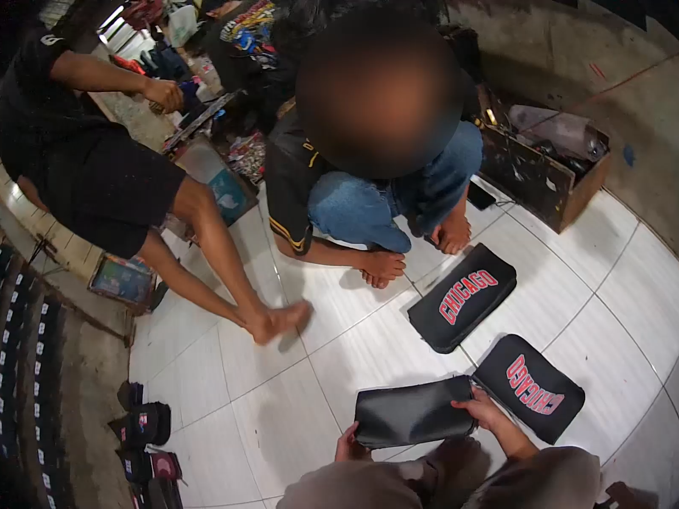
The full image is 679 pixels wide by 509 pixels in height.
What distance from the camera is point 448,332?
60.5cm

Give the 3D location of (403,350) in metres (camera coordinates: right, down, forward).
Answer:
(0.169, 0.258, 0.659)

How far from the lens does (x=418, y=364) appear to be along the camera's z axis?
2.027 ft

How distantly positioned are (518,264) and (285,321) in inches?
27.76

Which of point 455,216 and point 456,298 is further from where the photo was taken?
point 455,216

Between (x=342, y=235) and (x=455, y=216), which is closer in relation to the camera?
(x=342, y=235)

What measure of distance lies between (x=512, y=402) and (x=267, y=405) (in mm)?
737

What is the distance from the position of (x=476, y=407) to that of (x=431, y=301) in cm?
30.1

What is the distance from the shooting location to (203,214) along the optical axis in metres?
0.63

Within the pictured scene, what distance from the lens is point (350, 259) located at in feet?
2.49

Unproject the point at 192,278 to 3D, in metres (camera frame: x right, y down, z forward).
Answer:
(-0.439, 0.069, 0.693)

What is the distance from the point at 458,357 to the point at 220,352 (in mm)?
940

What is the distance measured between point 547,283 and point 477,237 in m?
0.27

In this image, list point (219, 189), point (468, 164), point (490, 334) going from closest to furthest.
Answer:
1. point (468, 164)
2. point (490, 334)
3. point (219, 189)

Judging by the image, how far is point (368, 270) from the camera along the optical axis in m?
0.81

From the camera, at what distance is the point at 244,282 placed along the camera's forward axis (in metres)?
0.71

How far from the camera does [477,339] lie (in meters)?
0.57

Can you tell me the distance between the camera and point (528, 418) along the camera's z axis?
1.248 ft

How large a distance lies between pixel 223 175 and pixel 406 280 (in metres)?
1.16

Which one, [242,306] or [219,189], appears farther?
[219,189]

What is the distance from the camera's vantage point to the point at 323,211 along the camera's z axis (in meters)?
0.46

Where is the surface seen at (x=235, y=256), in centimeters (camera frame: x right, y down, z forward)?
(-29.0, 0.4, 69.0)

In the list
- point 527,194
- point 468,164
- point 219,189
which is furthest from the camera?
point 219,189
